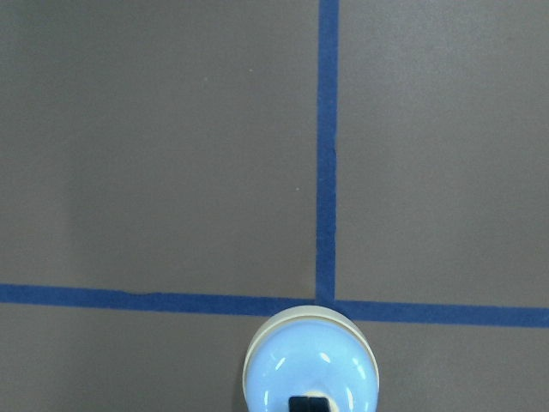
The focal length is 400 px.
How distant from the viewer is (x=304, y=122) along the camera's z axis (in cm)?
19.4

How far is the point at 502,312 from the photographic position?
19.1 centimetres

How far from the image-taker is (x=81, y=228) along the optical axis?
20.0 cm

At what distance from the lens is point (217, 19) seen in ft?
0.64

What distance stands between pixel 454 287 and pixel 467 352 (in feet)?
0.11

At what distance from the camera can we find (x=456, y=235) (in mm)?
192

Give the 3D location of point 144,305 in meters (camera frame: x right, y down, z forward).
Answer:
(-0.065, 0.051, 0.199)

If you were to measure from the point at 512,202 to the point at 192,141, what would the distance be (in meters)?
0.16

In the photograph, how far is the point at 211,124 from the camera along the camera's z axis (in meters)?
0.20

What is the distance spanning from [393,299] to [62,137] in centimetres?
18.4

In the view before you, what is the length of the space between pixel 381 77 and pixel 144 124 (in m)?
0.12

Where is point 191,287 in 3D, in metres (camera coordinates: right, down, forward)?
(-0.041, 0.042, 0.197)

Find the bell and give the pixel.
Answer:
(286, 366)

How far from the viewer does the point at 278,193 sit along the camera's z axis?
0.640ft

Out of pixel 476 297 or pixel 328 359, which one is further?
pixel 476 297

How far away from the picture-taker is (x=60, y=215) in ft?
0.66

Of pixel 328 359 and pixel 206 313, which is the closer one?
pixel 328 359
